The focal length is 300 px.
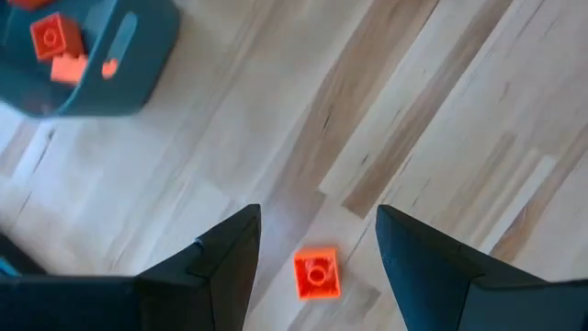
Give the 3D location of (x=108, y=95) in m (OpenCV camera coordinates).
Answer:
(-0.140, -0.055, 0.221)

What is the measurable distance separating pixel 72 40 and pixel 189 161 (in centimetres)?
15.4

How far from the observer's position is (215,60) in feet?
0.856

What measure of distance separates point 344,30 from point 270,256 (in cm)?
19.5

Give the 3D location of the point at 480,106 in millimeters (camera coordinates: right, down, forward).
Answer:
(137, -46, 219)

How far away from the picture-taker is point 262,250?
251 millimetres

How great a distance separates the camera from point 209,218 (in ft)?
0.855

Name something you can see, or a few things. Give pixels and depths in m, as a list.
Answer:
- red-orange block [316, 274]: 0.225 m

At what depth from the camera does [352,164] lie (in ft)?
0.779

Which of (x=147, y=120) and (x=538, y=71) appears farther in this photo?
(x=147, y=120)

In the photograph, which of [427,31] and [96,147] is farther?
[96,147]

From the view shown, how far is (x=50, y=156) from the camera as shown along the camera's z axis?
294 millimetres

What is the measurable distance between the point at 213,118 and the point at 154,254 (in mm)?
135

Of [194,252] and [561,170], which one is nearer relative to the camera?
[194,252]

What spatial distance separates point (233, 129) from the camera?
25.7 centimetres

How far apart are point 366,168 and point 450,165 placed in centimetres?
6.2

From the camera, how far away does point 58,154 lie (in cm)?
29.2

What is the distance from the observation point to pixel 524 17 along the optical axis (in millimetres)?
214
